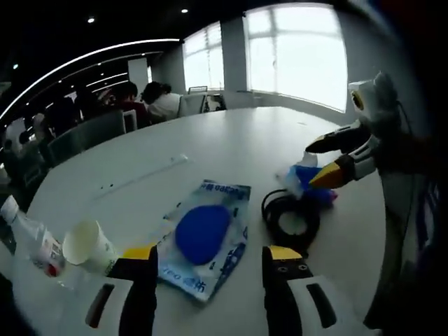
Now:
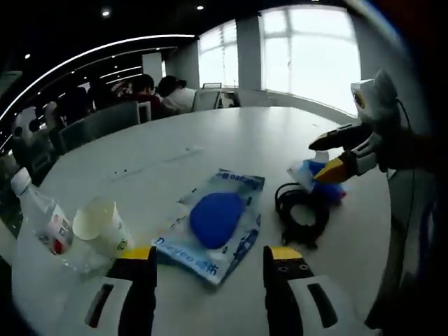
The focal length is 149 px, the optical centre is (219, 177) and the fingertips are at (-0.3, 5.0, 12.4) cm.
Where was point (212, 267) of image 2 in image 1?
[200, 284]
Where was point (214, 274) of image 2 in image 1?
[202, 291]
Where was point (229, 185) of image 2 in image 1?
[214, 196]
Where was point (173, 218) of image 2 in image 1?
[160, 235]
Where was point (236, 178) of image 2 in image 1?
[220, 189]
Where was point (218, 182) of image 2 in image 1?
[202, 194]
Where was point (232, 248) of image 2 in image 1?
[219, 263]
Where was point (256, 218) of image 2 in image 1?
[243, 230]
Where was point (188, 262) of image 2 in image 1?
[175, 281]
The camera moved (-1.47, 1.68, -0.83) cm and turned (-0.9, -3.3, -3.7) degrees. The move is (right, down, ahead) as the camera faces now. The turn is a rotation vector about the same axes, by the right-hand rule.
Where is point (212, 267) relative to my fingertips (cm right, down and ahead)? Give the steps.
Same point in image 1: (200, 284)
Lens distortion: too large to triangulate
Depth by eye ≈ 16.0 cm
Right of the camera ≈ -0.8 cm
Down from the camera ≈ 11.1 cm
Offset = (right, down, depth) − fingertips = (-0.8, 11.1, 16.0) − (-0.3, 5.0, 12.4) = (-0.5, 6.1, 3.6) cm
Between the fingers? no
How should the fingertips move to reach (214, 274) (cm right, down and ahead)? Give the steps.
Same point in image 1: (202, 291)
Lens distortion: too large to triangulate
Depth by eye ≈ 15.2 cm
Right of the camera ≈ -0.6 cm
Down from the camera ≈ 11.8 cm
Offset = (right, down, depth) − fingertips = (-0.6, 11.8, 15.2) − (-0.3, 5.0, 12.4) = (-0.3, 6.8, 2.8) cm
Between the fingers? no
